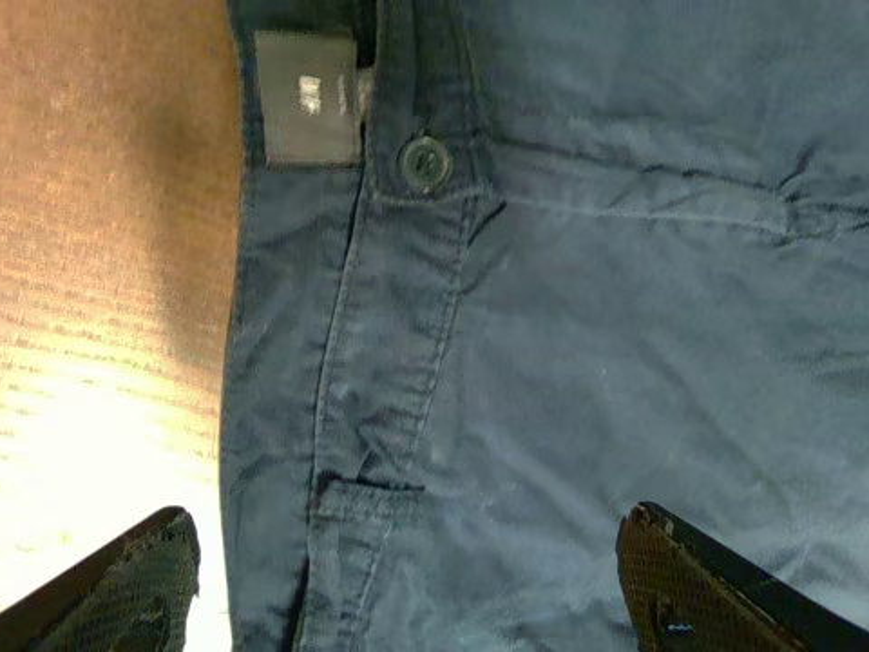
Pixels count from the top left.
[request] What is the distance between the camera and the navy fabric near (547, 343)? Give it in centimeters. Round it.
[reply] 23 cm
[request] Before the grasp: does the small black tag near (306, 62) fit within a 1 cm grip aperture?
[reply] no
[request] Estimate the camera's range to the small black tag near (306, 62). Give it in centimeters. Round it.
[reply] 18 cm
[request] Can you measure the navy fabric near (547, 343) to the small black tag near (306, 62)? Give it in centimeters. Round it.
[reply] 13 cm
